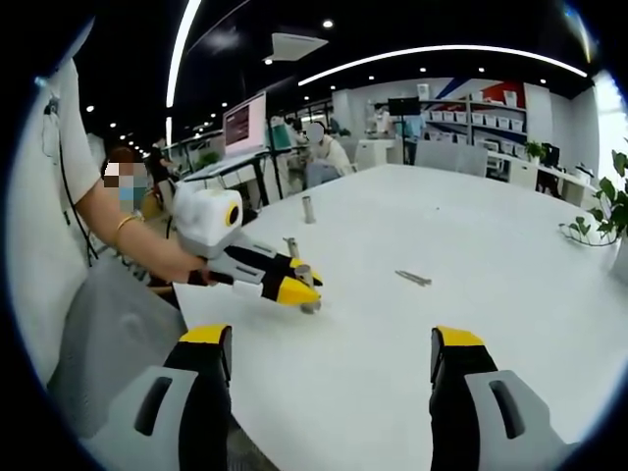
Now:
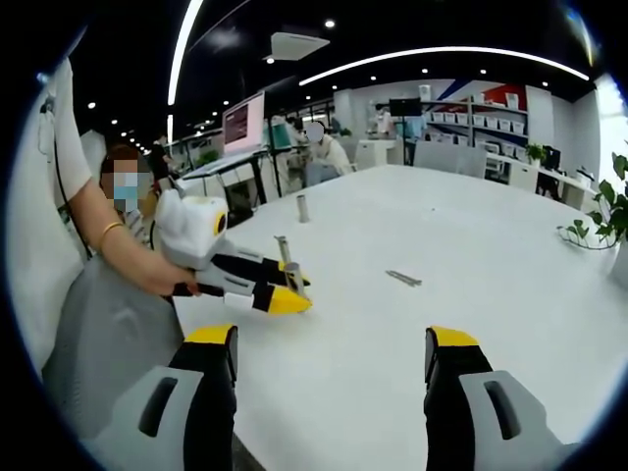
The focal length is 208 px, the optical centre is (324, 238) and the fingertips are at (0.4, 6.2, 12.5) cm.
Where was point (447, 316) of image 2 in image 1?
[453, 314]
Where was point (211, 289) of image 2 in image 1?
[222, 277]
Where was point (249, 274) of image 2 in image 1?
[260, 265]
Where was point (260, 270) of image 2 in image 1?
[272, 264]
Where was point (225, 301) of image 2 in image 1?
[234, 289]
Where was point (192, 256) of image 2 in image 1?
[204, 245]
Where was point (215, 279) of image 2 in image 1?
[225, 267]
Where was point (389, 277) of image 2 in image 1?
[399, 276]
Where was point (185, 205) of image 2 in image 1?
[198, 197]
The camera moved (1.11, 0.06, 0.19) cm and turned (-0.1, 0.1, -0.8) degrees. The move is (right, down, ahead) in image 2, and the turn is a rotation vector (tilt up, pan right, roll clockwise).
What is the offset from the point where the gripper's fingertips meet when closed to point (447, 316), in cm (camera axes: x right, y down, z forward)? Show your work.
In image 1: (453, 314)
Lens distortion: too large to triangulate
Depth ≈ 21.1 cm
Right of the camera ≈ 15.3 cm
Down from the camera ≈ 9.7 cm
From the fingertips = (right, down, depth) - fingertips = (15.3, 9.7, 21.1) - (0.4, 6.2, 12.5) = (14.9, 3.5, 8.6) cm
Between the fingers? no
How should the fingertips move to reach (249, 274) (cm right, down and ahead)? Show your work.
In image 1: (260, 265)
Lens distortion: small
With the camera's turn undone = (260, 265) rotated by (0.1, -0.1, 0.8) degrees = (259, 264)
Shift in x = 259 - 249 = 10 px
Pixels from centre = 259 - 324 = -65 px
Depth = (focal length · move right - pixels from centre · move ahead) / shift = (208 · 1.11 - (-65) · 0.19) / 10 = (230.88 - (-12.35)) / 10 = 243.23 / 10 = 24.3 cm
Right of the camera ≈ -9.3 cm
Down from the camera ≈ 4.5 cm
From the fingertips = (right, down, depth) - fingertips = (-9.3, 4.5, 24.3) - (0.4, 6.2, 12.5) = (-9.7, -1.7, 11.8) cm
Between the fingers? no
